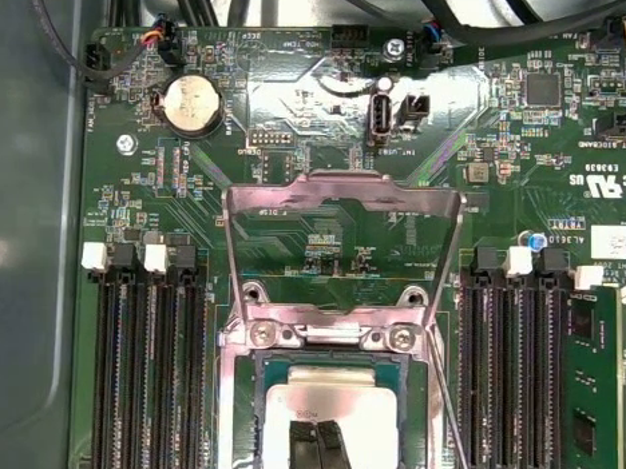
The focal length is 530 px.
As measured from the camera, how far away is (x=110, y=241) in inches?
7.25

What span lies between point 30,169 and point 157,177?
4.2 centimetres

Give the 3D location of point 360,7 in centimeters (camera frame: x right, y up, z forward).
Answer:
(1.8, 8.6, 19.7)

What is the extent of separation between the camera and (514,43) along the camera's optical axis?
18.7 cm

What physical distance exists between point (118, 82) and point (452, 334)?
5.82 inches

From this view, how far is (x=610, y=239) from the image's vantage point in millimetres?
184

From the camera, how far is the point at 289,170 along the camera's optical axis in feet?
0.61

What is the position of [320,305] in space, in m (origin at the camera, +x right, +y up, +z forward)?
(0.002, -0.024, 0.183)

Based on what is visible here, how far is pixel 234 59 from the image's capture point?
18.7 cm

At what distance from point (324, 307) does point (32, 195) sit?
0.10 metres

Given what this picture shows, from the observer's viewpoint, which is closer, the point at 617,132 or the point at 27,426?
the point at 27,426

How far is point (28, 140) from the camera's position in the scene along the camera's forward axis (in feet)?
0.51

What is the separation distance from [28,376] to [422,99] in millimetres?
154

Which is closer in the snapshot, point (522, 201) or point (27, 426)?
point (27, 426)

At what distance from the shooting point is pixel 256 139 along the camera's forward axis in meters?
0.19

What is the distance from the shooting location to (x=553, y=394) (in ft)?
0.59
